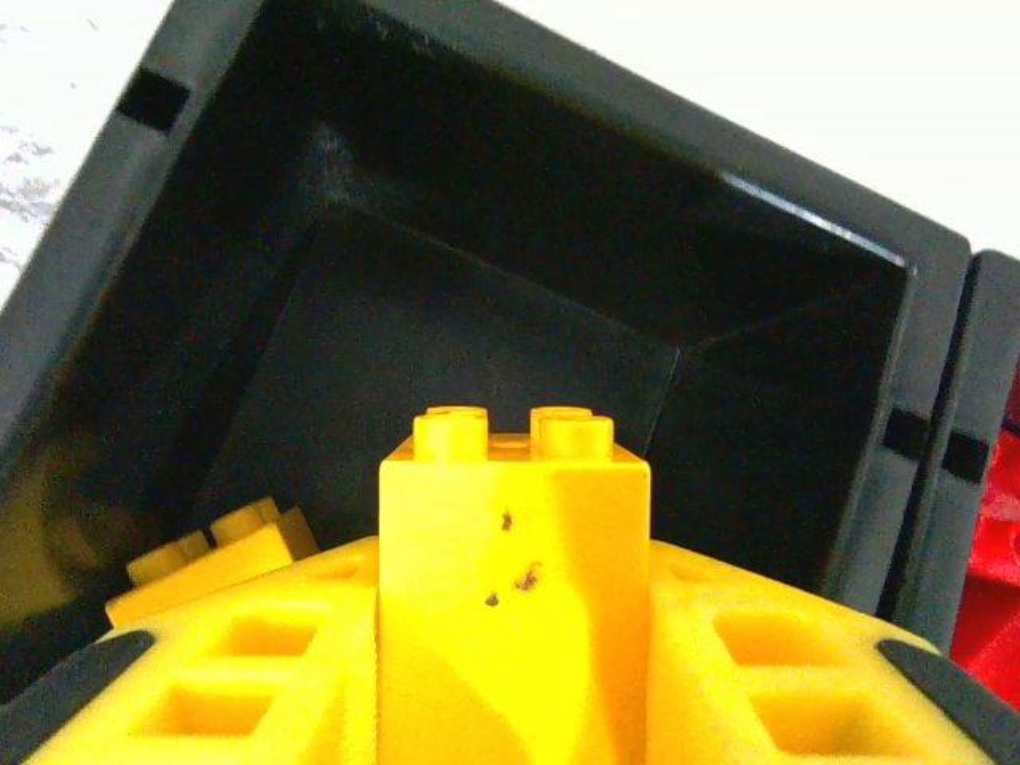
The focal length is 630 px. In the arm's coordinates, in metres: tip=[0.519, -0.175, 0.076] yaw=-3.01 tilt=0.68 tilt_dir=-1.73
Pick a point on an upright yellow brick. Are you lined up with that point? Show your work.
Upright yellow brick: at (513, 542)
Where the gripper would land if it went straight down: (514, 574)
Error right in the picture ≈ -0.005 m
Error up in the picture ≈ 0.008 m
Picture right, in the arm's axes = (cos(yaw), sin(yaw)) = (cos(-3.01), sin(-3.01)) = (-0.991, -0.131)
Picture up, in the arm's axes = (-sin(yaw), cos(yaw)) = (0.131, -0.991)
Move = error right * picture right + error up * picture up = -0.005 * (-0.991, -0.131) + 0.008 * (0.131, -0.991) = (0.006, -0.007) m
Target = tip + move = (0.519, -0.175) + (0.006, -0.007) = (0.525, -0.182) m
Distance to move = sqrt(0.006^2 + (-0.007)^2) = 0.009 m
Lined up (within 0.02 m)? 0.009 < 0.02, so yes
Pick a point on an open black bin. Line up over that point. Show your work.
Open black bin: at (525, 82)
Where the gripper would land if it went straight down: (514, 574)
Error right in the picture ≈ -0.003 m
Error up in the picture ≈ 0.072 m
Picture right, in the arm's axes = (cos(yaw), sin(yaw)) = (cos(-3.01), sin(-3.01)) = (-0.991, -0.131)
Picture up, in the arm's axes = (-sin(yaw), cos(yaw)) = (0.131, -0.991)
Move = error right * picture right + error up * picture up = -0.003 * (-0.991, -0.131) + 0.072 * (0.131, -0.991) = (0.012, -0.071) m
Target = tip + move = (0.519, -0.175) + (0.012, -0.071) = (0.531, -0.246) m
Distance to move = sqrt(0.012^2 + (-0.071)^2) = 0.072 m
Lined up before moving (within 0.02 m)? 0.072 >= 0.02, so no
